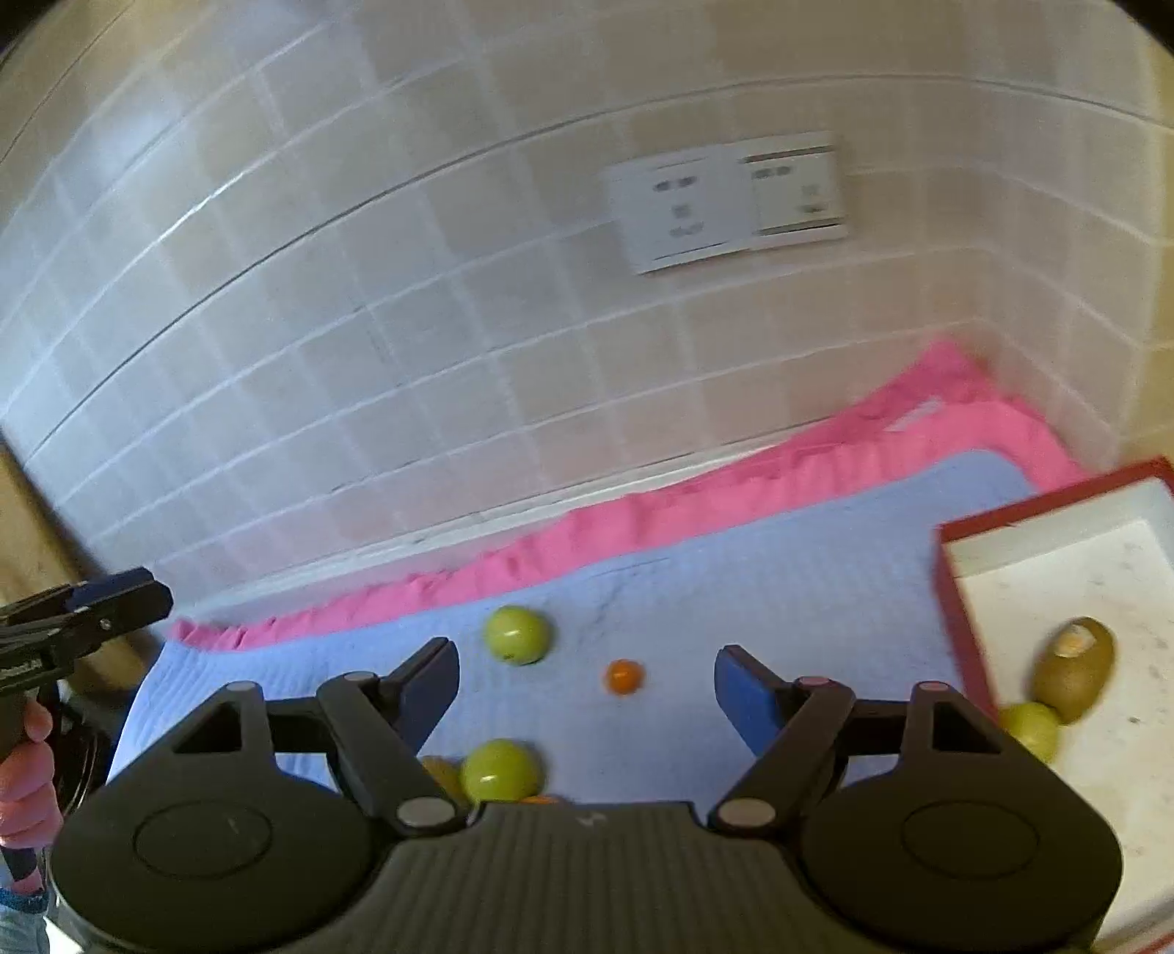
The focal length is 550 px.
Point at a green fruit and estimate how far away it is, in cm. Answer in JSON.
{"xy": [515, 630], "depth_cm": 39.4}
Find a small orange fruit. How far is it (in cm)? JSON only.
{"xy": [625, 674], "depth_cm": 35.9}
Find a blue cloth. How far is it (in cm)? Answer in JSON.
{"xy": [825, 588], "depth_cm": 37.2}
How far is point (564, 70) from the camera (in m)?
0.27
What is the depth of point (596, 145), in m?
0.30
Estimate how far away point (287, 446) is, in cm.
44.6
